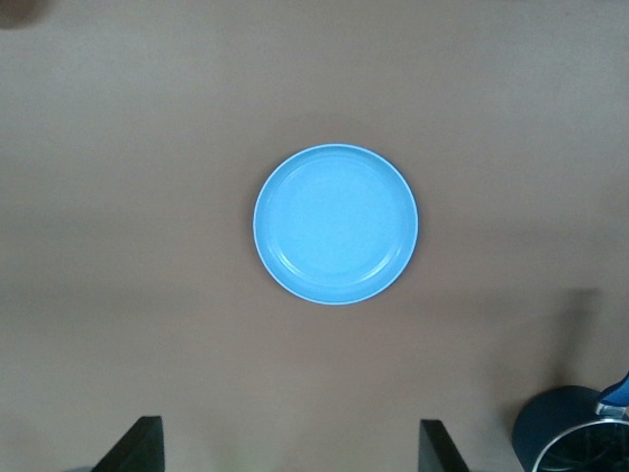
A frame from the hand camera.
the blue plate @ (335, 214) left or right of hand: right
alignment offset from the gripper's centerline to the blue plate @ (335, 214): right: 0.028 m, up: 0.086 m
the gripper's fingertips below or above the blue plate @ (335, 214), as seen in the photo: below
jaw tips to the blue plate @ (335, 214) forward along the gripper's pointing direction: 0.385 m
